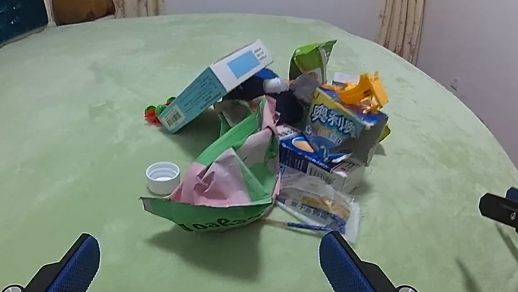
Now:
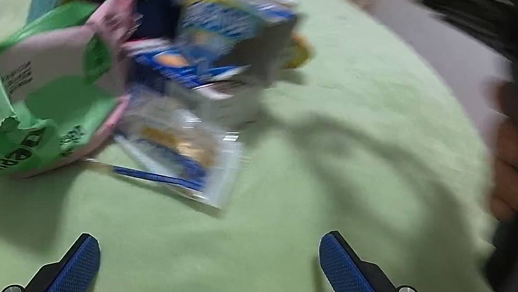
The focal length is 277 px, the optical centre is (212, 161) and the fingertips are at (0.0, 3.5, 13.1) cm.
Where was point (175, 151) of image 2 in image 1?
[328, 212]
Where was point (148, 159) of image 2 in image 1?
[305, 216]
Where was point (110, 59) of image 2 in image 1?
[276, 150]
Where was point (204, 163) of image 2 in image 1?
[344, 217]
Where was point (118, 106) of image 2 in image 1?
[277, 181]
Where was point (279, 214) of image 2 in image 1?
[385, 246]
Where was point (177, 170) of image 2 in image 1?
[326, 223]
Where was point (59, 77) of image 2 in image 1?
[254, 164]
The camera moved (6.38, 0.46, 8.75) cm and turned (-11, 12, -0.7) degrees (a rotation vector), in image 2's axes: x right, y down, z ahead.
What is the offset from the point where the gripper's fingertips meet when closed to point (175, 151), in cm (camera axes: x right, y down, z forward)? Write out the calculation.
Match in image 1: (328, 212)
Lens distortion: too large to triangulate
Depth: about 15.1 cm
Right of the camera = (x - centre x) * depth / focal length = (175 - 212) * 15.1 / 277 = -2.0 cm
Down from the camera = (y - centre y) * depth / focal length = (151 - 161) * 15.1 / 277 = -0.5 cm
Offset = (right, down, depth) - fingertips = (-2.0, -0.5, 15.1) - (0.0, 3.5, 13.1) = (-2.0, -4.0, 2.0) cm
Between the fingers? no
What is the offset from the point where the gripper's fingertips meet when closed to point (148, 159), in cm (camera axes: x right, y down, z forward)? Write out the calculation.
Match in image 1: (305, 216)
Lens distortion: too large to triangulate
Depth: about 14.7 cm
Right of the camera = (x - centre x) * depth / focal length = (148 - 212) * 14.7 / 277 = -3.4 cm
Down from the camera = (y - centre y) * depth / focal length = (159 - 161) * 14.7 / 277 = -0.1 cm
Offset = (right, down, depth) - fingertips = (-3.4, -0.1, 14.7) - (0.0, 3.5, 13.1) = (-3.4, -3.6, 1.6) cm
Between the fingers? no
